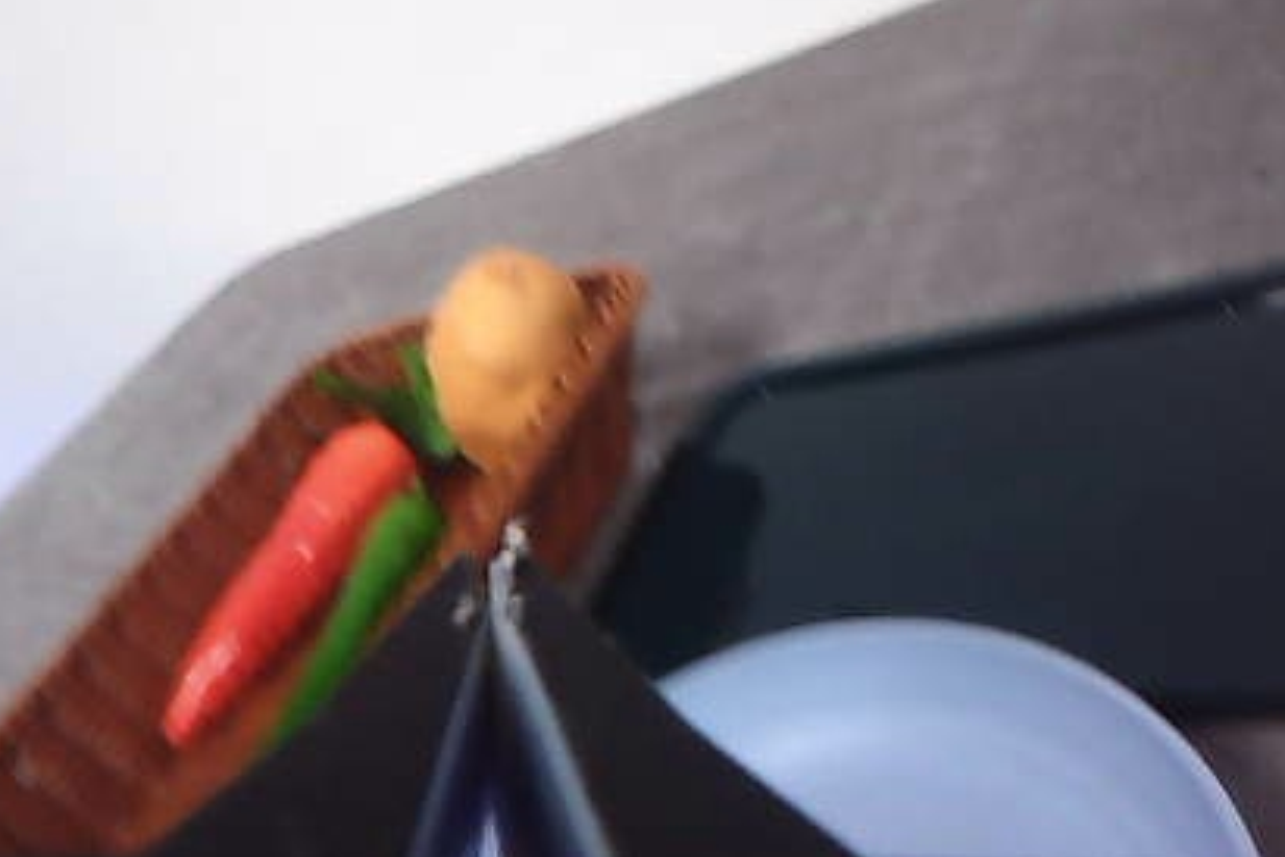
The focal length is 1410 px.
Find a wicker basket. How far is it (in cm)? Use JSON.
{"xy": [79, 777], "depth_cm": 49.8}
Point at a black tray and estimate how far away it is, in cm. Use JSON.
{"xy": [1199, 489], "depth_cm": 35.9}
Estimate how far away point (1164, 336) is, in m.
0.417
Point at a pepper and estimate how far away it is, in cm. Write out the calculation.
Location: (295, 567)
Endpoints: (170, 737), (389, 429)
Apparent span = √((389 - 170)² + (737 - 429)²) = 378 px
Actual span ≈ 13.8 cm
Distance from the camera = focal length · actual span / apparent span = 1410 · 13.8 / 378 = 51.5 cm
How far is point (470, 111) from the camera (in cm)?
93.2
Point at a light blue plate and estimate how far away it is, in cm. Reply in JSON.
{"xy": [948, 745], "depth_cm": 33.6}
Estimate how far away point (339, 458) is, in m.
0.548
